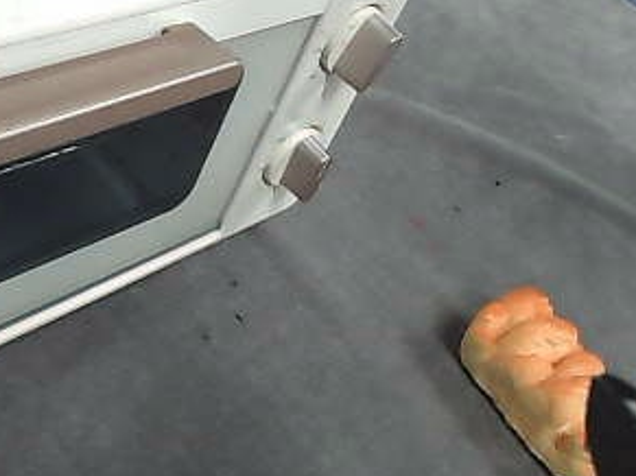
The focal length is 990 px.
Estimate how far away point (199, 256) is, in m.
0.533
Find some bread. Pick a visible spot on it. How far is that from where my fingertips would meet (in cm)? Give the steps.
Where the fingertips would meet: pixel (275, 409), depth ≈ 12.3 cm
Bread: pixel (540, 381), depth ≈ 50.3 cm
Forward = object depth − fingertip depth = 50.3 − 12.3 = 38.0 cm
Right of the fingertips ≈ 13.7 cm
Down from the fingertips ≈ 7.7 cm
Straight-line distance = √(forward² + right² + down²) = √(38.0² + 13.7² + 7.7²) = 41.1 cm
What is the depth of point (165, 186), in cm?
43.7
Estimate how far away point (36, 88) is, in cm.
28.8
